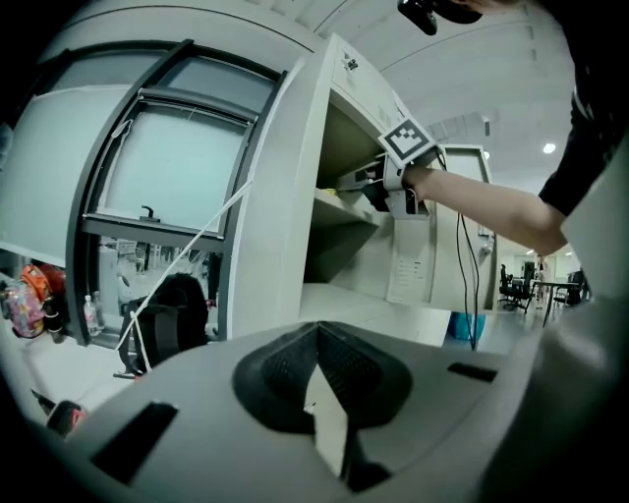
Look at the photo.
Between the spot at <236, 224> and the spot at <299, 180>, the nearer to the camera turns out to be the spot at <299, 180>.
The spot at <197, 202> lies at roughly 0.637 m from the camera.
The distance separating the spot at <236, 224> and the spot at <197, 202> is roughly 0.247 m.
